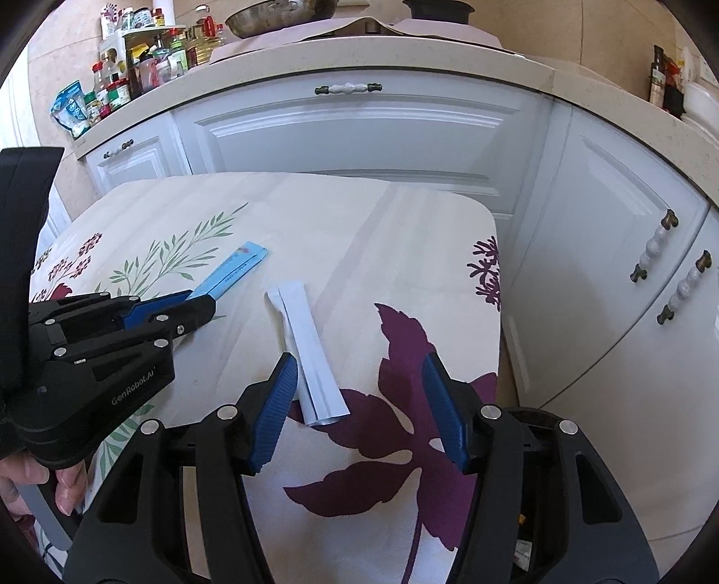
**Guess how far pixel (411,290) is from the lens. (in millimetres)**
173

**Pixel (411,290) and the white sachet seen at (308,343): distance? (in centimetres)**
7.3

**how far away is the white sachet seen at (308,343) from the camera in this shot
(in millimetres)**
141

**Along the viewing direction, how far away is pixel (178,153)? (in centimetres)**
47.7

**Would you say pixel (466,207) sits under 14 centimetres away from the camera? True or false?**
false

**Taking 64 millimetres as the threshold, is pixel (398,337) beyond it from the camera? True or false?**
true

